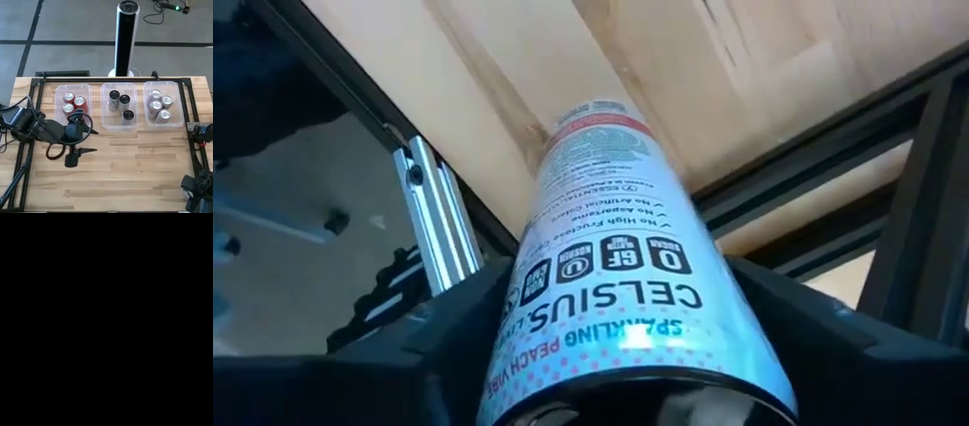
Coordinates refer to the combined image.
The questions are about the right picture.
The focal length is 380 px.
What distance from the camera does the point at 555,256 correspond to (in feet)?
0.26

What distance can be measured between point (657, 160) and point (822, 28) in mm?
114

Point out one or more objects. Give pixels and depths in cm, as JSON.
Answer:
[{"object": "silver-grey soda can", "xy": [608, 238], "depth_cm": 7.9}]

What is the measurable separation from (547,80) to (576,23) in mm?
28

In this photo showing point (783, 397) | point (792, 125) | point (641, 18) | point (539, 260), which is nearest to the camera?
point (783, 397)

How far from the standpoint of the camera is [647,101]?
0.606 ft

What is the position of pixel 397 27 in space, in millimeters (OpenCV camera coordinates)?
(-86, -81, 168)

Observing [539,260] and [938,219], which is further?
[938,219]

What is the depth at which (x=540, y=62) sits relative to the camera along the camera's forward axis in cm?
17.6

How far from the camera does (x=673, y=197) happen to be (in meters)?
0.10

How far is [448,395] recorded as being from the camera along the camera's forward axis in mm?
68

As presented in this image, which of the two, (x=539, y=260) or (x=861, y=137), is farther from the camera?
(x=861, y=137)

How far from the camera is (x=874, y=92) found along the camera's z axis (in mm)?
182

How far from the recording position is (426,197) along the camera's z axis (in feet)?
0.62

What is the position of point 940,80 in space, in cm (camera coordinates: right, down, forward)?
(14.9, -5.6, 16.3)

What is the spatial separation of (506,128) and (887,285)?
16.5 cm

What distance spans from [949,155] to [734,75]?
87 mm

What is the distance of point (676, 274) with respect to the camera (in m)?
0.07
